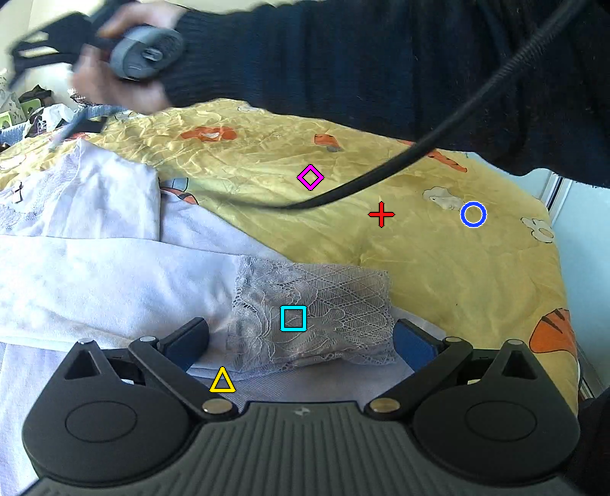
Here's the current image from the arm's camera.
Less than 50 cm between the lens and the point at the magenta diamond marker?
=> yes
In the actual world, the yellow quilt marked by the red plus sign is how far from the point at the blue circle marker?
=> ~16.7 cm
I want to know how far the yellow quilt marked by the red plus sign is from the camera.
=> ~27.5 cm
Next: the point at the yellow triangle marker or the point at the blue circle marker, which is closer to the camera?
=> the point at the yellow triangle marker
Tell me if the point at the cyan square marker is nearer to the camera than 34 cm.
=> yes
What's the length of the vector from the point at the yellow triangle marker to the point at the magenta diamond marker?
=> ~24.9 cm
